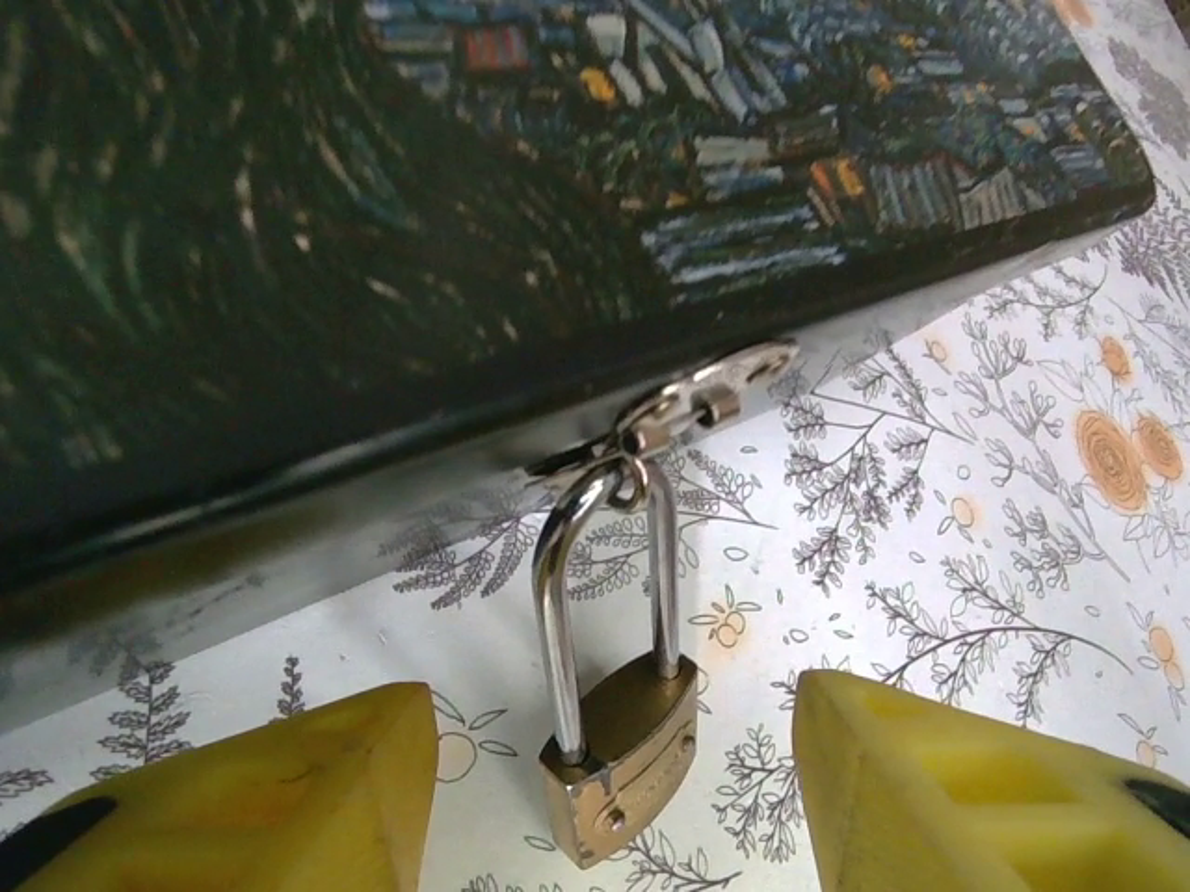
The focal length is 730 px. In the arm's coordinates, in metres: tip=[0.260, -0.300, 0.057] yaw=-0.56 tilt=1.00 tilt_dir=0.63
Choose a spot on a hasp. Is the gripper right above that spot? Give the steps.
Hasp: at (692, 398)
Where the gripper would land: (567, 720)
Error right in the picture ≈ -0.012 m (as if seen from straight overhead; perspective puts the point's pixel right of the landing spot)
Error up in the picture ≈ 0.024 m
Picture right, in the arm's axes = (cos(yaw), sin(yaw)) = (cos(-0.56), sin(-0.56)) = (0.847, -0.531)
Picture up, in the arm's axes = (-sin(yaw), cos(yaw)) = (0.531, 0.847)
Move = error right × picture right + error up × picture up = -0.012 × (0.847, -0.531) + 0.024 × (0.531, 0.847) = (0.003, 0.027) m
Target = tip + move = (0.260, -0.300) + (0.003, 0.027) = (0.263, -0.273) m
Distance to move = √(0.003² + 0.027²) = 0.027 m
Lined up (within 0.02 m)? 0.027 ≥ 0.02, so no
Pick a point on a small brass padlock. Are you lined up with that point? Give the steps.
Small brass padlock: at (623, 753)
Where the gripper would land: (567, 720)
Error right in the picture ≈ 0.011 m
Error up in the picture ≈ -0.004 m
Picture right, in the arm's axes = (cos(yaw), sin(yaw)) = (cos(-0.56), sin(-0.56)) = (0.847, -0.531)
Picture up, in the arm's axes = (-sin(yaw), cos(yaw)) = (0.531, 0.847)
Move = error right × picture right + error up × picture up = 0.011 × (0.847, -0.531) + (-0.004) × (0.531, 0.847) = (0.007, -0.009) m
Target = tip + move = (0.260, -0.300) + (0.007, -0.009) = (0.267, -0.309) m
Distance to move = √(0.007² + (-0.009)²) = 0.011 m
Lined up (within 0.02 m)? 0.011 < 0.02, so yes
